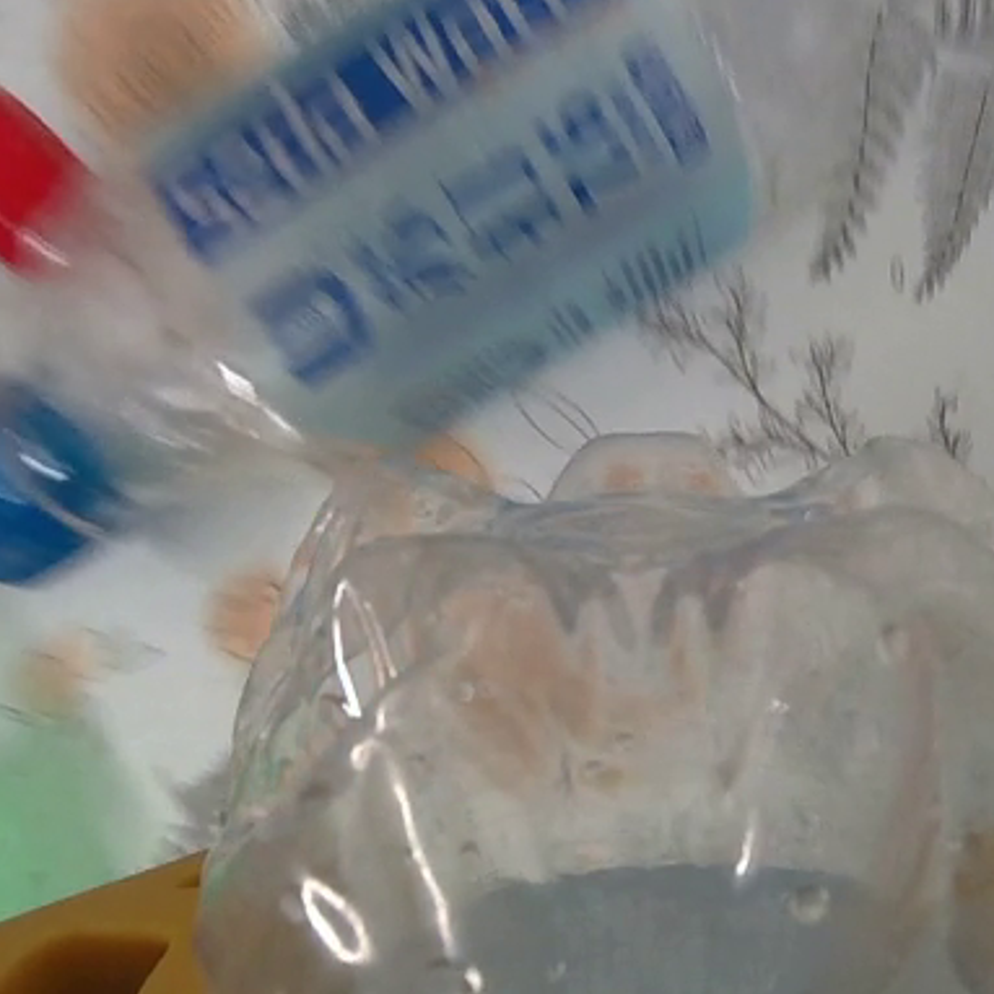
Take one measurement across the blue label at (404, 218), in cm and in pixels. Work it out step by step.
Real size ≈ 7.4 cm
Edge pixels: (244, 318), (696, 37)
Size in the image = √((696 − 244)² + (318 − 37)²) = 532 px
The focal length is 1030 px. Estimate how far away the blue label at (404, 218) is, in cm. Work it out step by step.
Distance from the camera = focal length × real size ÷ size in the image = 1030 × 7.4 ÷ 532 = 14.3 cm
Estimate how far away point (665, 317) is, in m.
0.196
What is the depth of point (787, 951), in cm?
6.2
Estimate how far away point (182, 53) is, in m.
0.204
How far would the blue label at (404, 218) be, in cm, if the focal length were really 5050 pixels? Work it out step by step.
Distance from the camera = focal length × real size ÷ size in the image = 5050 × 7.4 ÷ 532 = 70.2 cm
